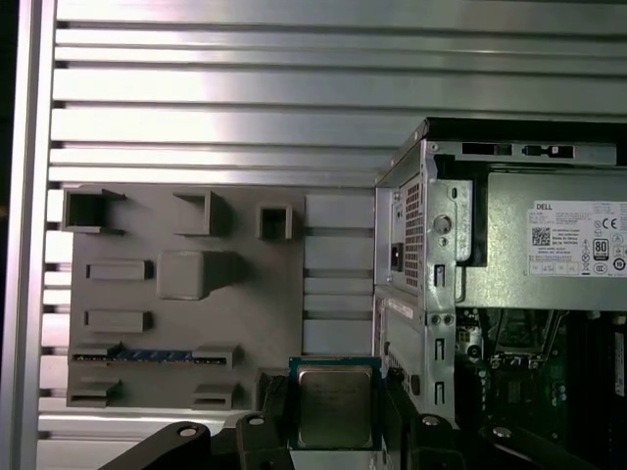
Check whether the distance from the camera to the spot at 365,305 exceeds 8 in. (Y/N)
Y.
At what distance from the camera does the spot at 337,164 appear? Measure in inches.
14.8 in.
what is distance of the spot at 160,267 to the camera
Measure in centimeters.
22.6 cm.
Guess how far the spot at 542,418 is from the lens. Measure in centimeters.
35.2 cm.
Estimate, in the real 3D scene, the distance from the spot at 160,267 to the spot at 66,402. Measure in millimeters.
211 mm.
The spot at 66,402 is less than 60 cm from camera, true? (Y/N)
Y.
